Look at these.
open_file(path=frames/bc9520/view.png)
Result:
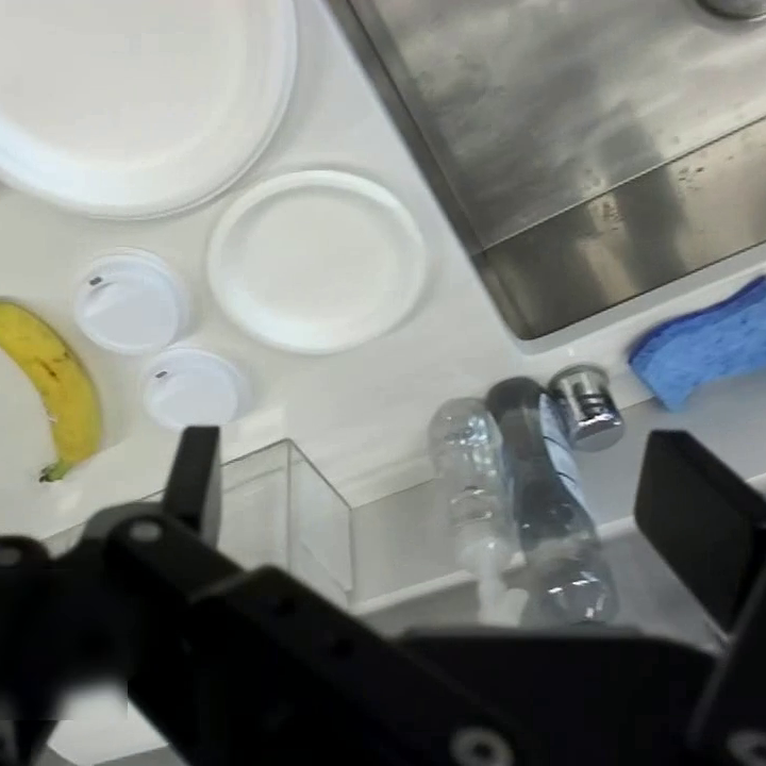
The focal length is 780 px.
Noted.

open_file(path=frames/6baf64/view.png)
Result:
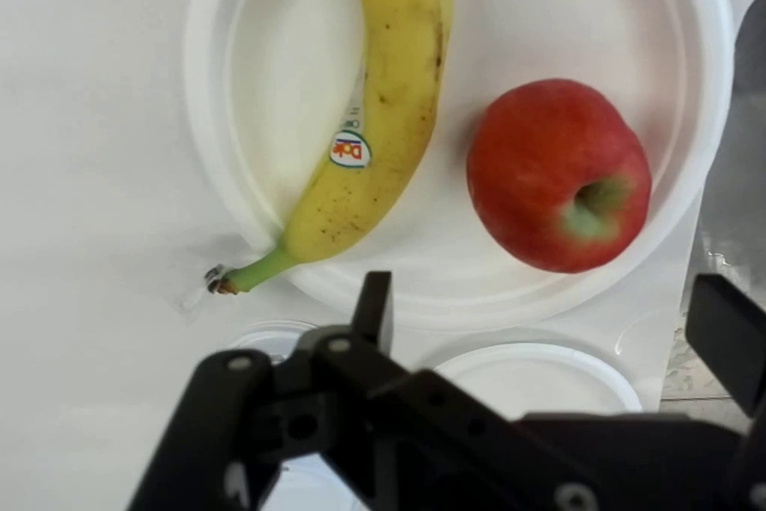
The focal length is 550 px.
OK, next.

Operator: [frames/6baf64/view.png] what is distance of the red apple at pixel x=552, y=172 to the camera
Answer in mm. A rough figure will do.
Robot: The picture puts the red apple at pixel x=552, y=172 at a depth of 193 mm.
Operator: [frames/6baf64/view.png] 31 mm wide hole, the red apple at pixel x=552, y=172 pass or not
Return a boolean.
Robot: False
